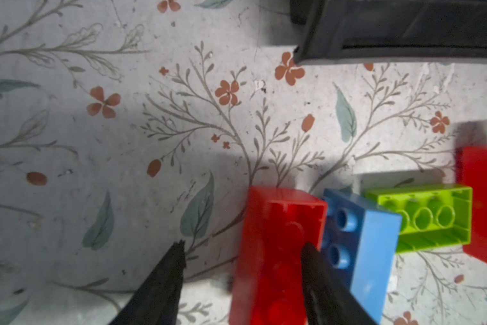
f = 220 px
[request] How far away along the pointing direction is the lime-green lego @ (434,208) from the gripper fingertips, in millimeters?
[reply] 31
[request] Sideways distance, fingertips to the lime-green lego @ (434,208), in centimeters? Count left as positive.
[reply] -11.3
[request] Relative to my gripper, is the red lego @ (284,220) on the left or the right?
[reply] right
